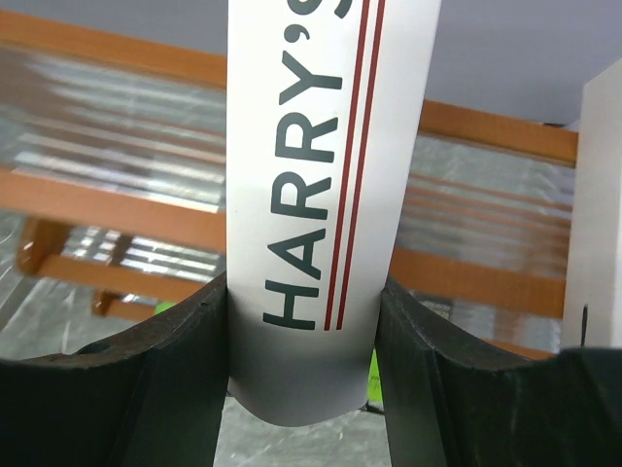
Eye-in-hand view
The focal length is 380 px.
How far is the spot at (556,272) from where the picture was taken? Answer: 20.3 cm
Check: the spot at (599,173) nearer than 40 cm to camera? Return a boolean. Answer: true
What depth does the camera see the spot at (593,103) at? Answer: 20.0 cm
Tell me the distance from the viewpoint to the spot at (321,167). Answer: 10.8 cm
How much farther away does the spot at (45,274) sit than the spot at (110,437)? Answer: 24.9 cm
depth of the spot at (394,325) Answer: 10.2 cm
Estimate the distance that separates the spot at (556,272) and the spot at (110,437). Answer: 21.5 cm
